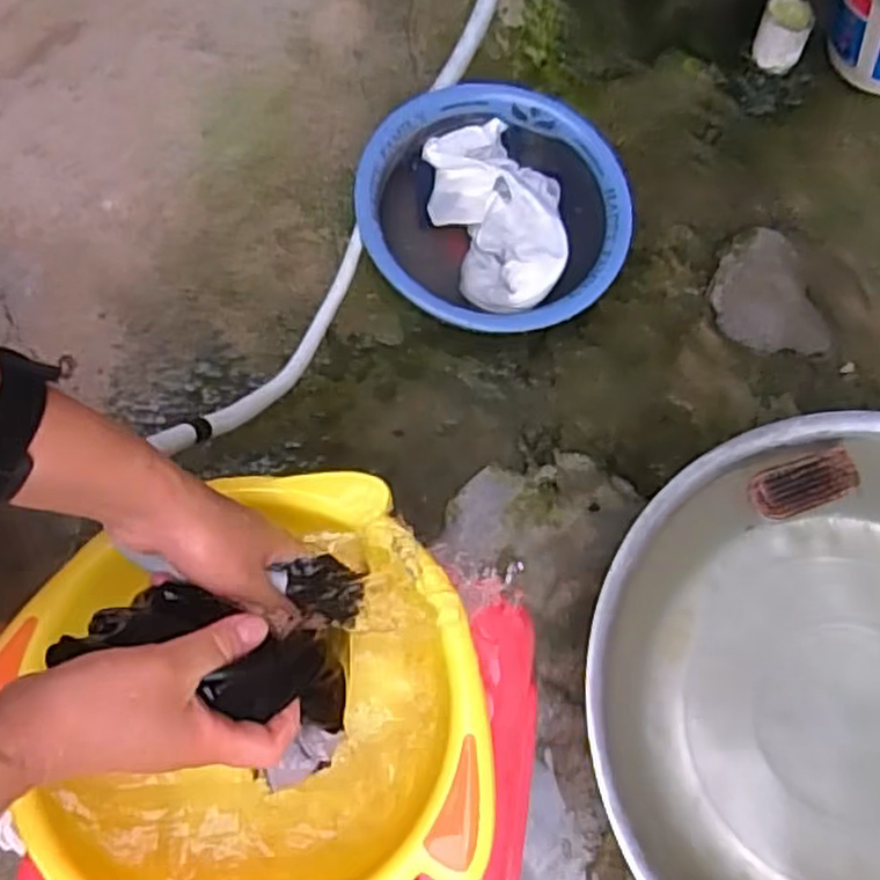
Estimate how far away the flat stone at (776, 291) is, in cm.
120.6
